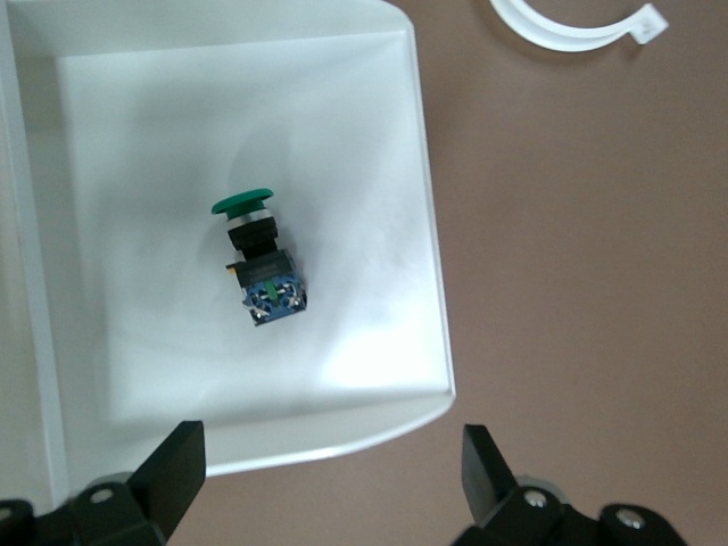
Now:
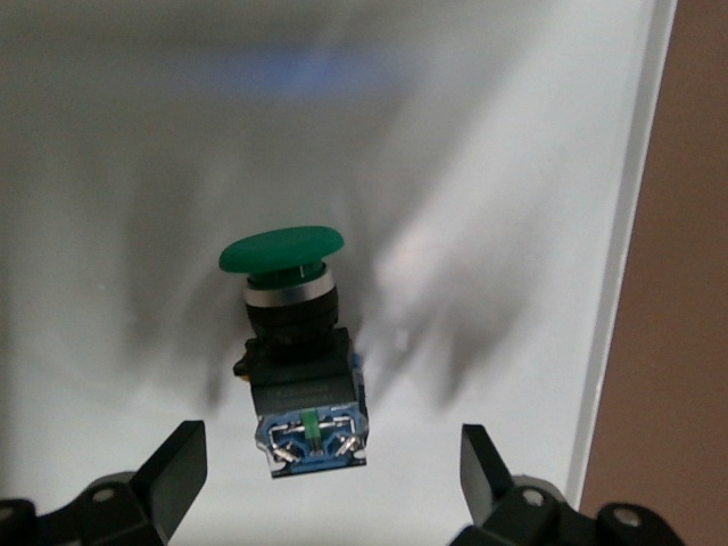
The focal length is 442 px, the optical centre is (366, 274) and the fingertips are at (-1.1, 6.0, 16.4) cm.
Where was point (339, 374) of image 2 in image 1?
[281, 257]
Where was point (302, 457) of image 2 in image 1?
[270, 312]
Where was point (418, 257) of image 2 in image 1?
[319, 213]
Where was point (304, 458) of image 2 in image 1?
[271, 312]
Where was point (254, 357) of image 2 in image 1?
[236, 263]
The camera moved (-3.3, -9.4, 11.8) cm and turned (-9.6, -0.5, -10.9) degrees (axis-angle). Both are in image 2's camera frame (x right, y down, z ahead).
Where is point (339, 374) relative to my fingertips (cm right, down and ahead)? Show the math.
In image 1: (281, 257)
Lens distortion: small
Without the rotation = (281, 257) rotated by (9.6, 0.5, 10.9) degrees = (295, 166)
Shift in y = 166 − 374 = -208 px
Pixels from centre = 166 − 274 = -108 px
Depth = (focal length × move down − pixels from centre × move ahead) ÷ shift = (442 × (-9.4) − (-108) × 11.8) ÷ (-208) = (-4154.8 − (-1274.4)) ÷ (-208) = -2880.4 ÷ (-208) = 13.8 cm
Right of the camera = (x − centre x) × depth ÷ focal length = (339 − 366) × 13.8 ÷ 442 = -0.8 cm
Down from the camera = (y − centre y) × depth ÷ focal length = (374 − 274) × 13.8 ÷ 442 = 3.1 cm
From the fingertips = (right, down, depth) − fingertips = (-0.8, 3.1, 13.8) − (-1.1, 6.0, 16.4) = (0.3, -2.9, -2.6) cm
Between the fingers? no
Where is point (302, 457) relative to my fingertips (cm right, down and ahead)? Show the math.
In image 1: (270, 312)
Lens distortion: small
Without the rotation = (270, 312) rotated by (9.6, 0.5, 10.9) degrees = (275, 220)
Shift in y = 220 − 457 = -237 px
Pixels from centre = 220 − 274 = -54 px
Depth = (focal length × move down − pixels from centre × move ahead) ÷ shift = (442 × (-9.4) − (-54) × 11.8) ÷ (-237) = (-4154.8 − (-637.2)) ÷ (-237) = -3517.6 ÷ (-237) = 14.8 cm
Right of the camera = (x − centre x) × depth ÷ focal length = (302 − 366) × 14.8 ÷ 442 = -2.1 cm
Down from the camera = (y − centre y) × depth ÷ focal length = (457 − 274) × 14.8 ÷ 442 = 6.1 cm
From the fingertips = (right, down, depth) − fingertips = (-2.1, 6.1, 14.8) − (-1.1, 6.0, 16.4) = (-1.0, 0.1, -1.6) cm
Between the fingers? yes
